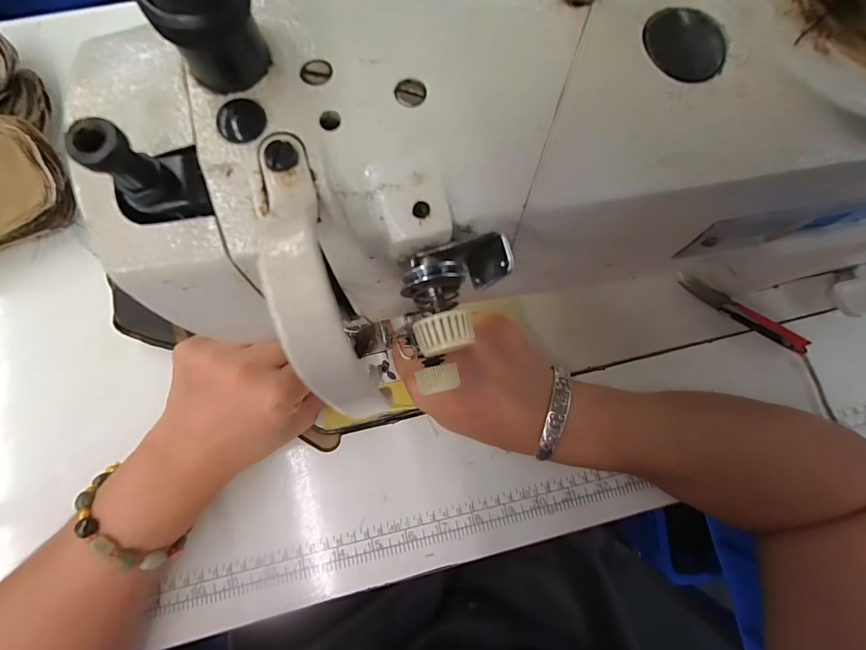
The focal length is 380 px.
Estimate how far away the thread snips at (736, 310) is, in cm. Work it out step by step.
Edge pixels: (679, 280), (807, 350)
Physical size ≈ 11.9 cm
Size in pixels = √((807 - 679)² + (350 - 280)²) = 146 px
Distance = focal length · physical size / size in pixels = 380 · 11.9 / 146 = 31.0 cm
